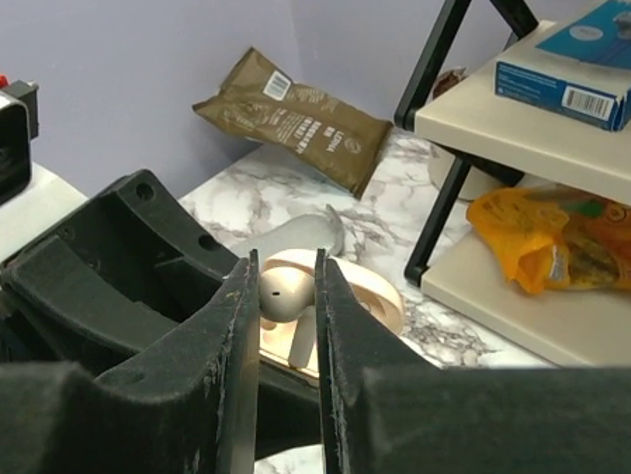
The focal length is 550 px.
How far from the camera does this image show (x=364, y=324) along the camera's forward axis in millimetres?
99

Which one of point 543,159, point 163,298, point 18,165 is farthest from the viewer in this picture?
point 543,159

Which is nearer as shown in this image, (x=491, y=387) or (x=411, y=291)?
(x=491, y=387)

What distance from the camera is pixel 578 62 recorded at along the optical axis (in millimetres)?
454

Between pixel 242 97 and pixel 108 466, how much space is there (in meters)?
0.84

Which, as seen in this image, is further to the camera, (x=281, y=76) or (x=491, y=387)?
(x=281, y=76)

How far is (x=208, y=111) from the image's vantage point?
2.614 feet

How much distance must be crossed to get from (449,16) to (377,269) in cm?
30.7

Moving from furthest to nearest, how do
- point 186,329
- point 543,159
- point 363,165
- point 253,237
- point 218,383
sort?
point 363,165 > point 253,237 > point 543,159 > point 186,329 > point 218,383

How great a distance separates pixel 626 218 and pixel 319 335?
1.841ft

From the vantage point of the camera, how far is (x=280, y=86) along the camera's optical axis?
87.8 centimetres

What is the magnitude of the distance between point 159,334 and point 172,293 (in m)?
0.04

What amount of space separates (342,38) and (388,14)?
11.1cm

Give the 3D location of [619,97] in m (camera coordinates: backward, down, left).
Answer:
(-0.403, -0.104, -0.226)

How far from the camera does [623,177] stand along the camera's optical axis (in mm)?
378

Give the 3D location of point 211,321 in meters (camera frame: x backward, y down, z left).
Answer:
(-0.101, 0.015, 0.019)

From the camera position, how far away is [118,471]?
0.153 feet

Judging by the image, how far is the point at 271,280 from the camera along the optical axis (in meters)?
0.15

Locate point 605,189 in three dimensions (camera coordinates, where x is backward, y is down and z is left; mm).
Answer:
(-390, -34, -206)

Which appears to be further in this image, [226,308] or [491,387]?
[226,308]

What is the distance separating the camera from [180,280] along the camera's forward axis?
0.718 ft

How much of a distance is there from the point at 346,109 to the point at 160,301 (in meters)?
0.68

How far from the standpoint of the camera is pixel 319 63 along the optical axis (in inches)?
37.31
